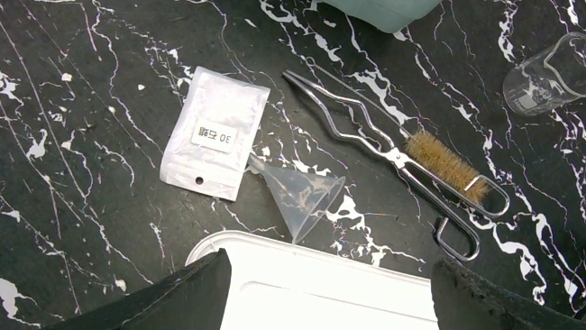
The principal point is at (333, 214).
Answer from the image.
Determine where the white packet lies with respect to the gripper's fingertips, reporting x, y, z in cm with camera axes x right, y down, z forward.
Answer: (-9.0, -6.9, 14.0)
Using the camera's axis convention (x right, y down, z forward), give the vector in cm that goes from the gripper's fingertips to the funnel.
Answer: (-2.1, -3.6, 16.8)
